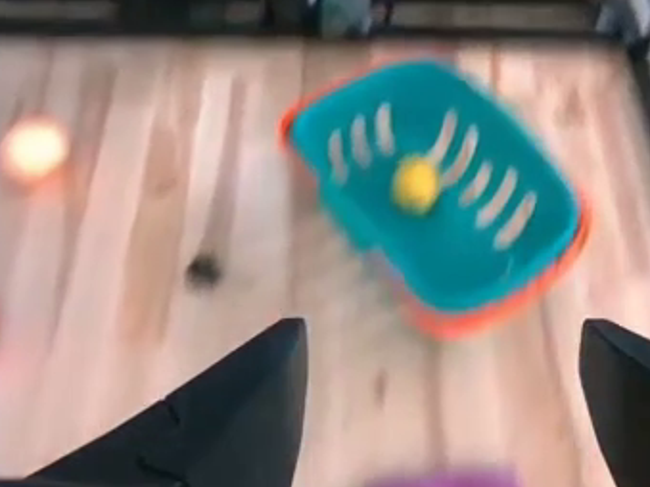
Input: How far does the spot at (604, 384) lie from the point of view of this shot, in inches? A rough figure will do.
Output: around 4 in
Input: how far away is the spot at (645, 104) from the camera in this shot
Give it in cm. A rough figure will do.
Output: around 62 cm
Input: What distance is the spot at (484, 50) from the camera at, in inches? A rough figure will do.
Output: around 26 in
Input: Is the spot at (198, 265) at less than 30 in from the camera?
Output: yes
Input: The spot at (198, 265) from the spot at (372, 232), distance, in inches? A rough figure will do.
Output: around 7 in
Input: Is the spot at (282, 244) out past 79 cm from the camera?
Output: no
